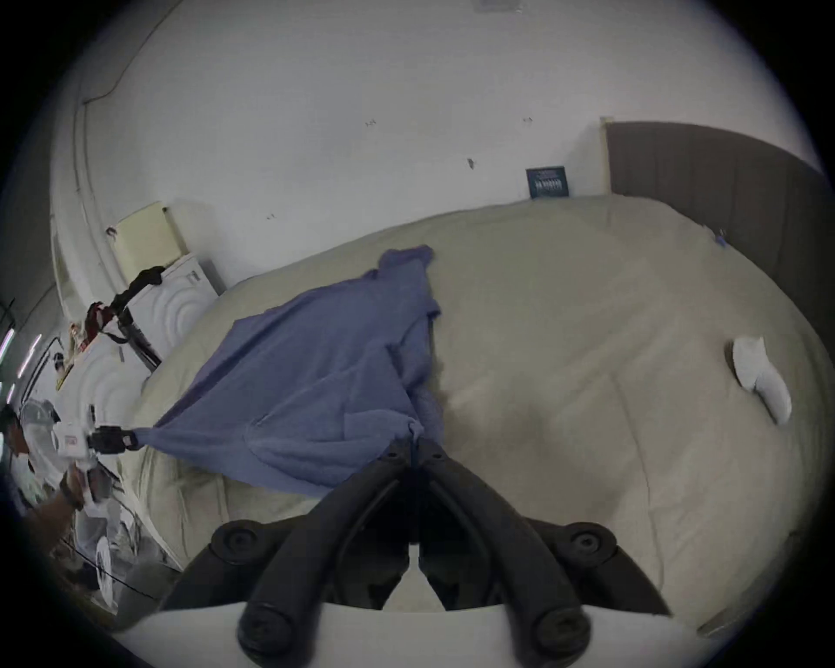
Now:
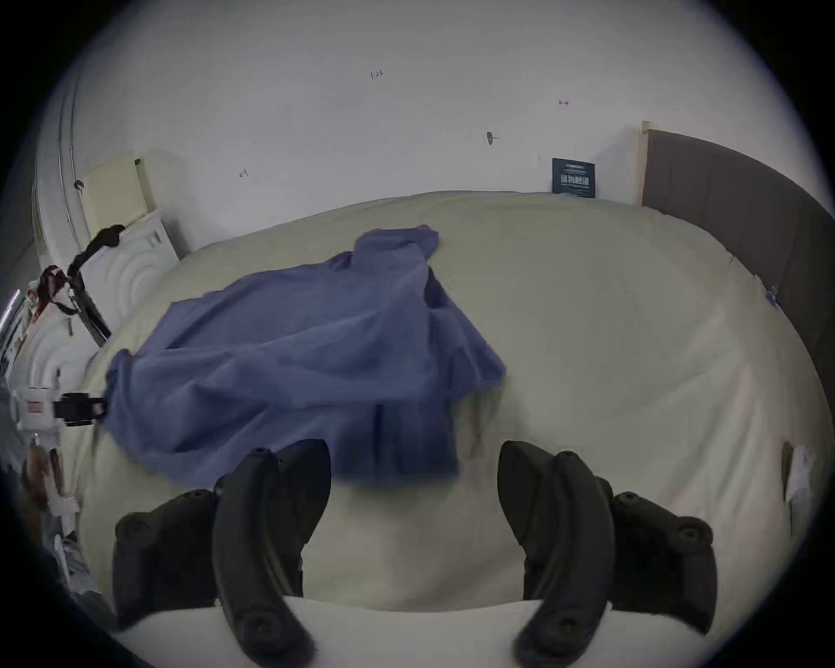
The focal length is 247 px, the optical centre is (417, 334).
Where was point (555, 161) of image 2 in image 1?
[528, 171]
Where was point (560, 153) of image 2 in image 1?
[532, 164]
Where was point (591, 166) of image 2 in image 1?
[561, 168]
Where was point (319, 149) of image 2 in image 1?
[334, 191]
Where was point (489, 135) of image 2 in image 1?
[470, 161]
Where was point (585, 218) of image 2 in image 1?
[547, 217]
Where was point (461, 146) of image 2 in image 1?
[448, 174]
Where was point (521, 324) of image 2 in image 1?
[482, 291]
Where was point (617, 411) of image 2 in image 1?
[535, 322]
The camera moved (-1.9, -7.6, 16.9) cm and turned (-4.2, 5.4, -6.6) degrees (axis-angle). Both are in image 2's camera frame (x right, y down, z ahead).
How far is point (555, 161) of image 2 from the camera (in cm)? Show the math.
In image 1: (528, 171)
Lens distortion: too large to triangulate
Estimated depth: about 62.3 cm
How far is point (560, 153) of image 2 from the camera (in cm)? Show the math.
In image 1: (532, 164)
Lens distortion: too large to triangulate
Estimated depth: about 60.0 cm
